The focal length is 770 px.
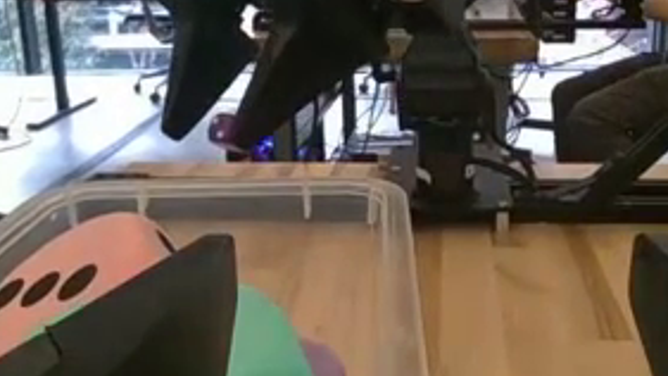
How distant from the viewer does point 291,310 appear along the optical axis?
1.937ft

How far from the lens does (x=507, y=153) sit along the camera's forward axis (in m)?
0.763

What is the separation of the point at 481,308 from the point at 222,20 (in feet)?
1.027

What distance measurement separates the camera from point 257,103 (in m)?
0.327

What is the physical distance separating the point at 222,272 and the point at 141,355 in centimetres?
2.5

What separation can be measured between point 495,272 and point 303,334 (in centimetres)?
17.6

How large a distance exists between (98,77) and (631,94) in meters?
3.229

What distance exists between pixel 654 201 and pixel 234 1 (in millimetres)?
507

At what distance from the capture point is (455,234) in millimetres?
715

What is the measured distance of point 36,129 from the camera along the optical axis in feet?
14.326

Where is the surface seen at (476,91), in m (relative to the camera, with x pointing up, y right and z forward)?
(0.087, 0.129, 0.687)

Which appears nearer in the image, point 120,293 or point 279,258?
point 120,293

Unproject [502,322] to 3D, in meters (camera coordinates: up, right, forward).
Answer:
(-0.096, 0.122, 0.557)

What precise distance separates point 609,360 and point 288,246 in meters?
0.310

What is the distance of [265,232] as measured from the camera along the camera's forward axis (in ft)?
2.447

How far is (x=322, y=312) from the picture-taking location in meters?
0.588

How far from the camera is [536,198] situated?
733 mm

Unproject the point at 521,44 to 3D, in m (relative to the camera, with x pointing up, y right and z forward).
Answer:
(0.354, 0.464, 1.855)

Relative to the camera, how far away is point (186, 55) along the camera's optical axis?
363 mm
